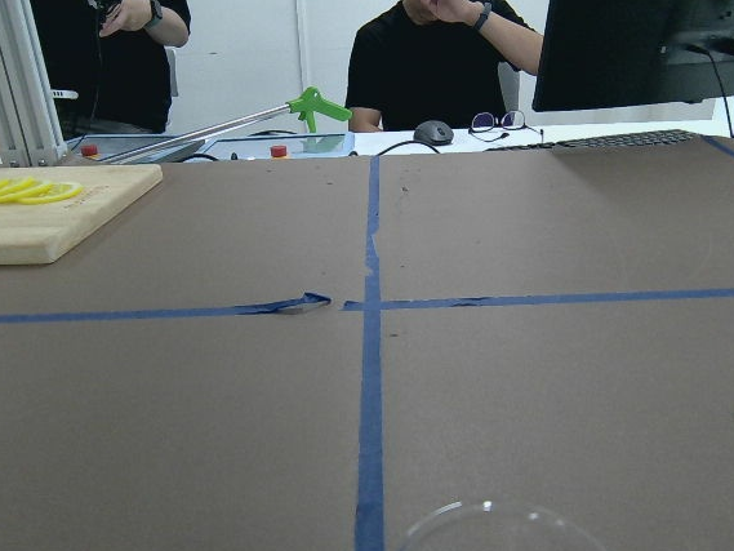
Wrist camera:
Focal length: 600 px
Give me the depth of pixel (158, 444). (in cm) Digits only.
25.7

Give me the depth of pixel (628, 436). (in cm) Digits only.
24.8

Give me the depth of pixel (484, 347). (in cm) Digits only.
31.8

